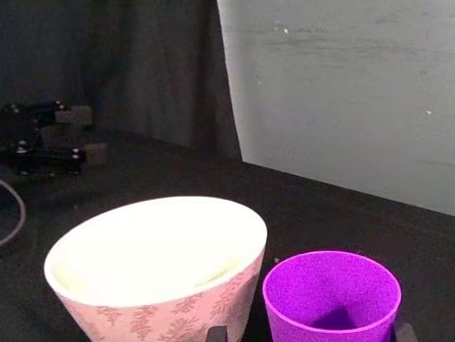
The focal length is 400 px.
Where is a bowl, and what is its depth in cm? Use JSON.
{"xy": [150, 281], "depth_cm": 30.9}
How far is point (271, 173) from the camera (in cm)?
56.6
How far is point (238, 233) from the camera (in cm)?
29.4
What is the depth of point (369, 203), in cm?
46.7
